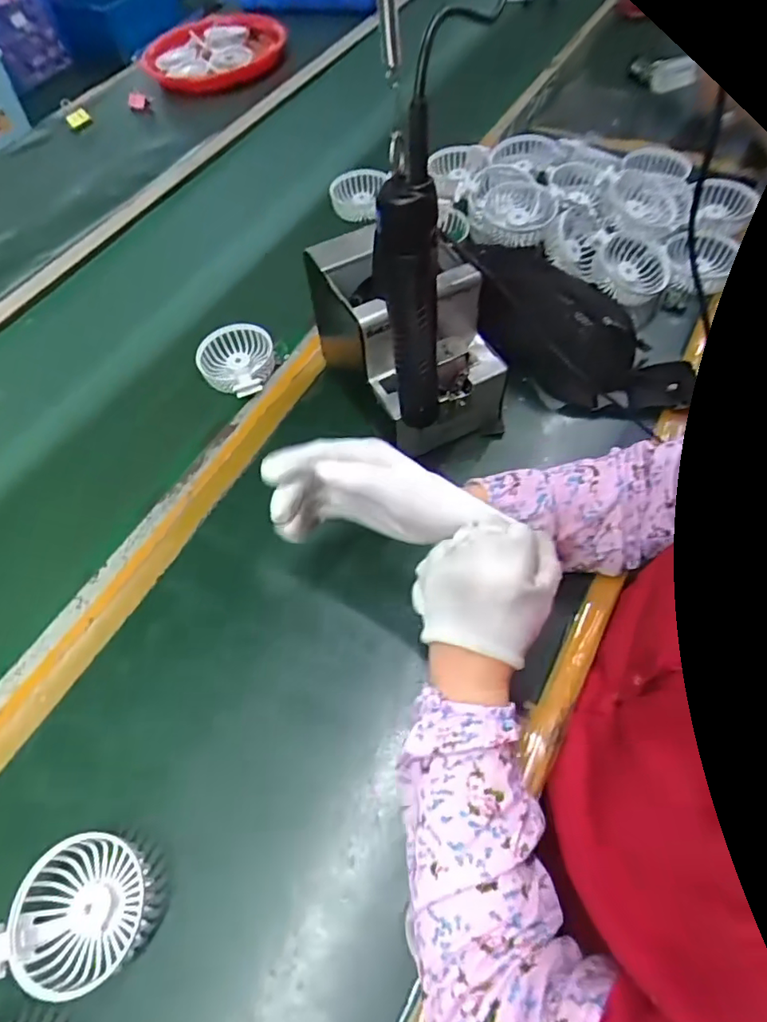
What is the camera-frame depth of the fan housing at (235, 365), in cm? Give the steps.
Edges: (194, 360), (275, 360)
True size across the line of sight ≈ 9.6 cm
Size in the image = 275 - 194 = 81 px
Focal length ≈ 550 px
Distance from the camera = focal length * true size / size in the image = 550 * 9.6 / 81 = 65.2 cm
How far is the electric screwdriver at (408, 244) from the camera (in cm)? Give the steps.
Edges: (412, 100), (410, 427)
True size across the line of sight ≈ 23.3 cm
Size in the image = sqrt((412 - 410)^2 + (427 - 100)^2) = 327 px
Distance from the camera = focal length * true size / size in the image = 550 * 23.3 / 327 = 39.2 cm
